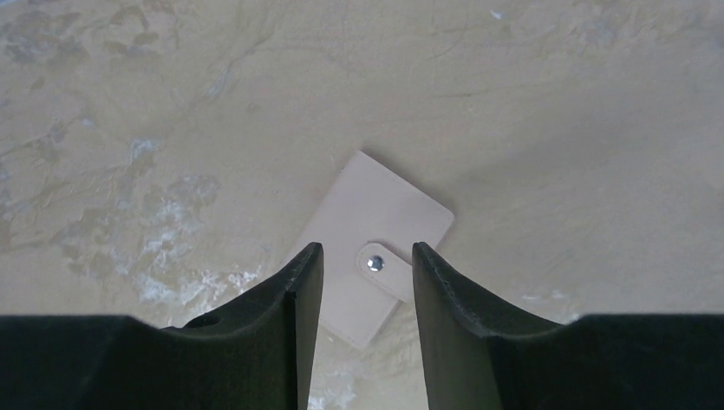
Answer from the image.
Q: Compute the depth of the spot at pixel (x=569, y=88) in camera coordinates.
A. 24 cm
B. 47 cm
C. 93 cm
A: A
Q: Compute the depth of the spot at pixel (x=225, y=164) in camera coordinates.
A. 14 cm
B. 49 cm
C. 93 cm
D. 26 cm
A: D
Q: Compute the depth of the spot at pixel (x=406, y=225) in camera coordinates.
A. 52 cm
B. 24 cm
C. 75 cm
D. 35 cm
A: B
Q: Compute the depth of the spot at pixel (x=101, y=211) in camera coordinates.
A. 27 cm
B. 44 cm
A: A
